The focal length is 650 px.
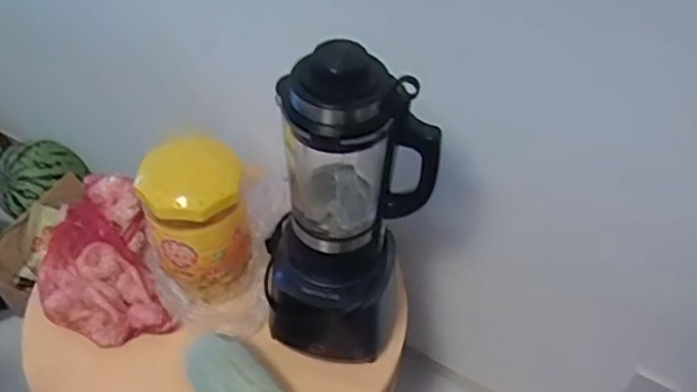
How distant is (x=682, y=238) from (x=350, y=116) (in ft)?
1.736

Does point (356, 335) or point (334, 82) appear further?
point (356, 335)

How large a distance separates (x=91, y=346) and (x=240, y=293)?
23.3cm

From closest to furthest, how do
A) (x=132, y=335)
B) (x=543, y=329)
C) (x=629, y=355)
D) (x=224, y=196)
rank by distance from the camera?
(x=224, y=196), (x=132, y=335), (x=629, y=355), (x=543, y=329)

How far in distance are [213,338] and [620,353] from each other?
0.730 metres

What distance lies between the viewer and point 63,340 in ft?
3.131

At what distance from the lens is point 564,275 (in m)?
1.209

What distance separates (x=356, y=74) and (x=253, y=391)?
1.448 ft

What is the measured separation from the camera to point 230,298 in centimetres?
105.3

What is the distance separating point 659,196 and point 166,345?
73.3cm

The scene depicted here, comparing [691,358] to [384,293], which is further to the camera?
[691,358]

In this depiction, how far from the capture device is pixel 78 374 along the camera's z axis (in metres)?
0.944

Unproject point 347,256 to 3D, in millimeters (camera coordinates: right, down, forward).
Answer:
(-1, 78, 849)

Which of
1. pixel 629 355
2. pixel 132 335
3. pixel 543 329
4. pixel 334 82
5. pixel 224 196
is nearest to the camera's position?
pixel 334 82

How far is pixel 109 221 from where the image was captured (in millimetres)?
1064

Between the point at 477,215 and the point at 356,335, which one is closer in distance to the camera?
the point at 356,335

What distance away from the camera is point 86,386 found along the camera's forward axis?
0.945 metres

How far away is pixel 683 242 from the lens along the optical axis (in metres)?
0.913

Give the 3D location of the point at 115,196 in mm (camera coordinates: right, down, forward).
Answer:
(-384, 1, 1083)

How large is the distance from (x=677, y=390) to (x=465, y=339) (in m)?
0.428

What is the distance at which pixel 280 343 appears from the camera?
0.994 m

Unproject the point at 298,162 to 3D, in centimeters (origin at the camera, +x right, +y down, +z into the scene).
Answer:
(-5.8, -3.9, 75.9)

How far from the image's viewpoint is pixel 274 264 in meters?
0.904
